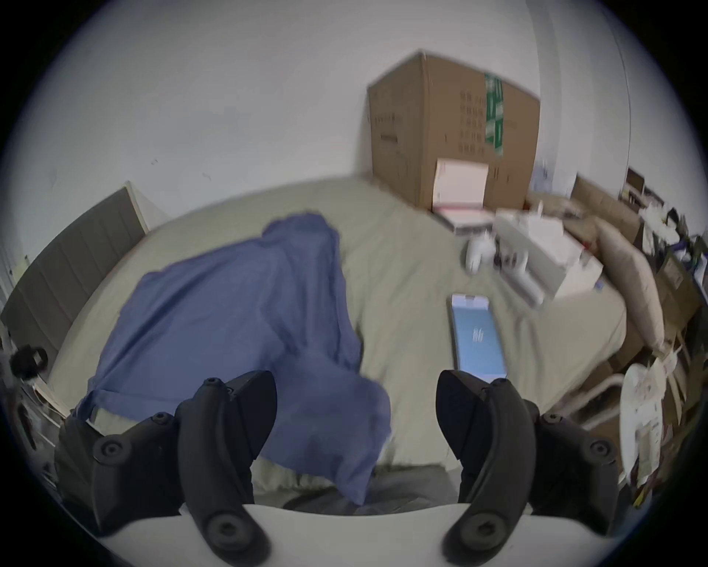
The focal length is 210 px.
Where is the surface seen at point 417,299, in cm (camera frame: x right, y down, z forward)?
(10.4, 2.5, 33.1)

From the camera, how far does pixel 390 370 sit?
0.804 ft

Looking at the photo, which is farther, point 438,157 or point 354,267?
point 438,157

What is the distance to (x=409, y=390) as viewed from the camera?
0.22m

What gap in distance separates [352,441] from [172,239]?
977 mm

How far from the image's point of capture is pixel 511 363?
223 mm

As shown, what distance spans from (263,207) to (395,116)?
24.18 inches

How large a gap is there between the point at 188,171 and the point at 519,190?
1619 millimetres

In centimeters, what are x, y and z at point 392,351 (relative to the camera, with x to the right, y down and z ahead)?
(5.2, 9.0, 26.4)

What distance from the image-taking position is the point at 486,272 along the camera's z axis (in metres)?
0.38

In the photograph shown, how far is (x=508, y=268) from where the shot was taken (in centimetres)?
35.5

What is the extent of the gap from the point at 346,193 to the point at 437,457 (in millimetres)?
823

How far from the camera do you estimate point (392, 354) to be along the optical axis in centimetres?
26.1

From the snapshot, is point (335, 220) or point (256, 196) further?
point (256, 196)

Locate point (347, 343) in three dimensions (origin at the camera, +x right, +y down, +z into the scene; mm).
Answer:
(-9, 81, 275)

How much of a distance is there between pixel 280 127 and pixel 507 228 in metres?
1.08

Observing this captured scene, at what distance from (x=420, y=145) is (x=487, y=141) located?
0.24m

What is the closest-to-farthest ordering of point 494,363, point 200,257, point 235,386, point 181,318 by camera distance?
point 235,386 < point 494,363 < point 181,318 < point 200,257

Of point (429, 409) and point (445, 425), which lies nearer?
point (445, 425)

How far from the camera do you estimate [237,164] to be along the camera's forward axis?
2.932 ft

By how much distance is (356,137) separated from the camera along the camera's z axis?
0.94 metres

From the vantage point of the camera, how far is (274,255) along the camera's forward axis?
1.489 feet

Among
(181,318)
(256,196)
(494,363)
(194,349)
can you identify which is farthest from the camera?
(256,196)
